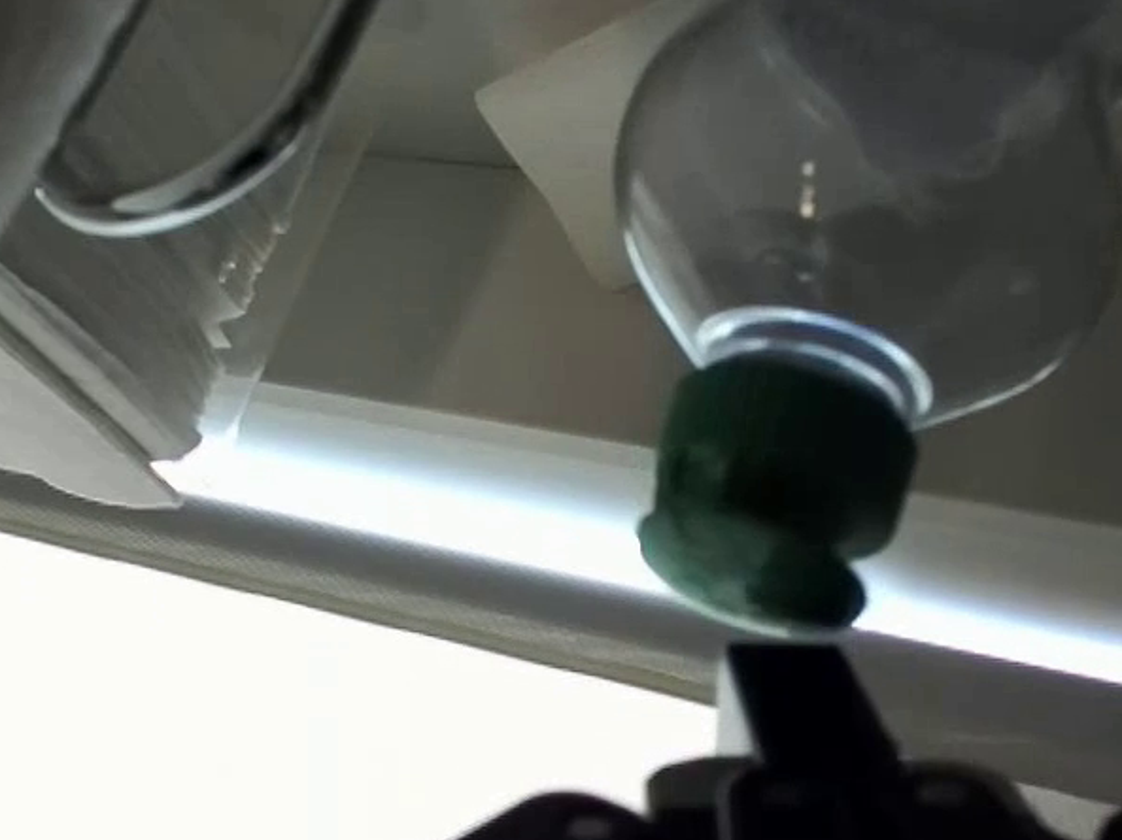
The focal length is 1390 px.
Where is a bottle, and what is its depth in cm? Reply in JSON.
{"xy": [867, 159], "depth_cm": 16.1}
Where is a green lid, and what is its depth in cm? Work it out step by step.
Pixel: (784, 470)
Edges: (739, 621), (811, 369)
Apparent size = √((811 − 739)² + (621 − 369)²) = 262 px
Physical size ≈ 3.0 cm
Depth = focal length × physical size / apparent size = 1390 × 3.0 / 262 = 15.9 cm
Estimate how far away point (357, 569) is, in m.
0.586
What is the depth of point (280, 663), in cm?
59.1
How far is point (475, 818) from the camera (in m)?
0.544
